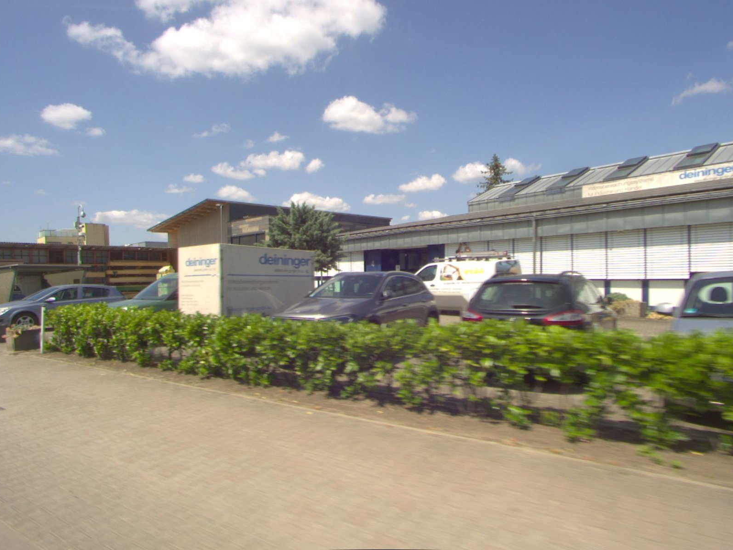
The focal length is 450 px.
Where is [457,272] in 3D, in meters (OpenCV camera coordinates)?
(3.12, -0.06, 15.28)

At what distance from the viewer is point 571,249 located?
15069mm

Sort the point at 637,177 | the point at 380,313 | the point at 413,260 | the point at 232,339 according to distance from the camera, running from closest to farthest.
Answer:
the point at 232,339
the point at 380,313
the point at 637,177
the point at 413,260

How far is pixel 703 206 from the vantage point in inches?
469

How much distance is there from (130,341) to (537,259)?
13139 millimetres

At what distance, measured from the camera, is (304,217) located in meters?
20.1

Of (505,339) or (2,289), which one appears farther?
(2,289)

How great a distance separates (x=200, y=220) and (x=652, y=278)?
46619 millimetres

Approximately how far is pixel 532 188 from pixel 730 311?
21.4 metres

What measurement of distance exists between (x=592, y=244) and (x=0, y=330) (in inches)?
674

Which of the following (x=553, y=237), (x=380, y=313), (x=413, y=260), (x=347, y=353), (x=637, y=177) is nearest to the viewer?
(x=347, y=353)

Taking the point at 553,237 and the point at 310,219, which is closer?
the point at 553,237

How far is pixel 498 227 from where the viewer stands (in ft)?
55.6

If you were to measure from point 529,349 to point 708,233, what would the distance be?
1139 cm

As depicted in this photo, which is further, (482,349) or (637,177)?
(637,177)

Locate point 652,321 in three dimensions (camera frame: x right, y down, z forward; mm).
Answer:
(7989, 1257, 12255)

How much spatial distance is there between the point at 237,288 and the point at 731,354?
7.69 m

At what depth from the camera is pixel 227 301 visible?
28.4 ft

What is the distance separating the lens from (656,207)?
1281 centimetres

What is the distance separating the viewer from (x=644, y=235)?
13329 millimetres

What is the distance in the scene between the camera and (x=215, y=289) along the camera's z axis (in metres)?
8.65

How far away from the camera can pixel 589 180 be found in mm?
22762

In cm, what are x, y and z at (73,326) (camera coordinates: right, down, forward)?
(-583, 99, 916)
